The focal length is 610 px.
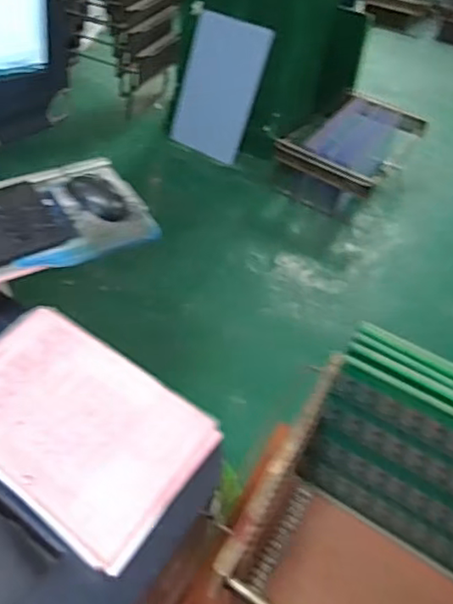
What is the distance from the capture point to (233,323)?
2130 millimetres

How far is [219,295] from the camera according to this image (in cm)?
220.6

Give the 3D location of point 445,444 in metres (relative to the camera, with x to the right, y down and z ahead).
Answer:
(0.283, 0.183, 0.930)

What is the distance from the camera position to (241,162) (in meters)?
2.825

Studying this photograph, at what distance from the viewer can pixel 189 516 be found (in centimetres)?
73.5

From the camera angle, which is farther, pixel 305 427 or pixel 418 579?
pixel 418 579

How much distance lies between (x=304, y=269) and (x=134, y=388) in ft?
5.519

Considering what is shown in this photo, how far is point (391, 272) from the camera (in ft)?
8.069

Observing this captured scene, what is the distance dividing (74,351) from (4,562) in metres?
0.269

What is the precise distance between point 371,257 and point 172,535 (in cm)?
191.5

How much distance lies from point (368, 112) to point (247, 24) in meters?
0.688

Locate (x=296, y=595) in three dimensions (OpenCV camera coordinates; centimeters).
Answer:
(9.5, 44.9, 106.7)

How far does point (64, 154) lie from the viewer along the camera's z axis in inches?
91.12

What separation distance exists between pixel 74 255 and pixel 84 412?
0.220 meters

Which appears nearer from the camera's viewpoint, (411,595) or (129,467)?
(129,467)

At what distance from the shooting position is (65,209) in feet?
2.948

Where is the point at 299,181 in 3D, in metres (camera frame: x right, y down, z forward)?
(0.292, -0.522, 2.620)

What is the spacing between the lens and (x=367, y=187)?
2.503m

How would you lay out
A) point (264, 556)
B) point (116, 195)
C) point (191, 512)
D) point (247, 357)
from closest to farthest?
1. point (191, 512)
2. point (116, 195)
3. point (264, 556)
4. point (247, 357)

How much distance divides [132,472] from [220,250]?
1650mm

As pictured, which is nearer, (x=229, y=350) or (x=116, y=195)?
(x=116, y=195)

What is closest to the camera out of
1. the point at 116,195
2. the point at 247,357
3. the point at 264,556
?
the point at 116,195

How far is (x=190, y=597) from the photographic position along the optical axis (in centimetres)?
97.4
